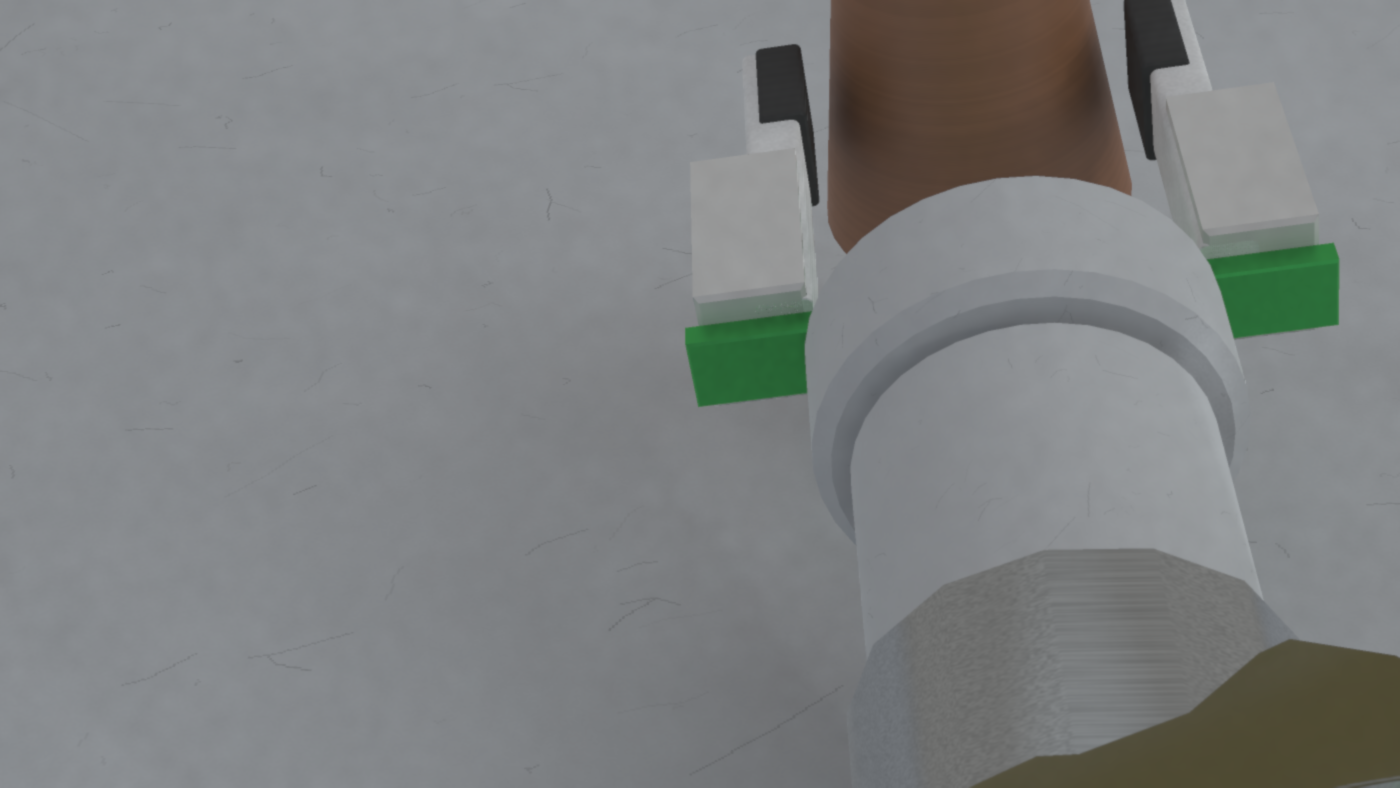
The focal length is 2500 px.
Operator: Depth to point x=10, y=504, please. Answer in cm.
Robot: 55.1
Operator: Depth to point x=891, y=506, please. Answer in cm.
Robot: 41.1
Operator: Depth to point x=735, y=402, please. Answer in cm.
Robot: 48.1
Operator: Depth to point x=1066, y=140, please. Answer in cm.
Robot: 53.0
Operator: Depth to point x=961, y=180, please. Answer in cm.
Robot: 52.9
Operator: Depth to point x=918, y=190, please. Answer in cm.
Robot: 53.3
